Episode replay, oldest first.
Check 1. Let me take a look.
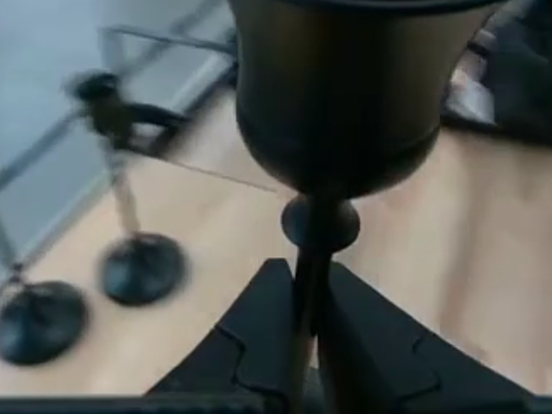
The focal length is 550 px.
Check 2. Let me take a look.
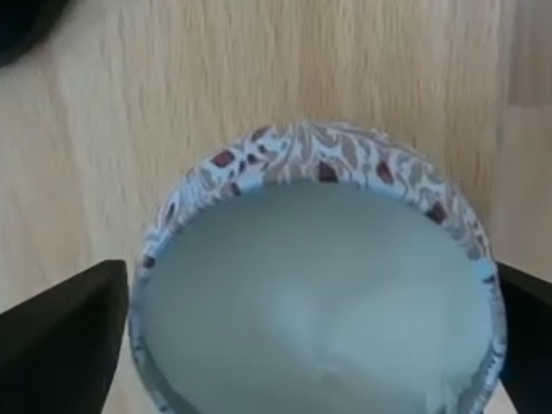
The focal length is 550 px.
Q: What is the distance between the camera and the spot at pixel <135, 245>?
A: 12 cm
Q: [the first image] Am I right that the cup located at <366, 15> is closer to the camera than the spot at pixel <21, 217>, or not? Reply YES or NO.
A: YES
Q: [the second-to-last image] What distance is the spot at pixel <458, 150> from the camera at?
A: 60 cm
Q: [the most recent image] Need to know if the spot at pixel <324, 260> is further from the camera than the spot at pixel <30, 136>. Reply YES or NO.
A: NO
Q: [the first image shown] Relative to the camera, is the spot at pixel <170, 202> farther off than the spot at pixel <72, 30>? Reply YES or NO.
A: NO
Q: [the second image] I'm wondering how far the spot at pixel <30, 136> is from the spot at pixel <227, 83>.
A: 4 cm
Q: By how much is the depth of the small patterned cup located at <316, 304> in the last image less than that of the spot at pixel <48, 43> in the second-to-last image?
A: 243 cm
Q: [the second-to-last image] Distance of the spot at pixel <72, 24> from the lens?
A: 267 cm
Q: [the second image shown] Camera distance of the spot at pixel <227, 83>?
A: 10 cm
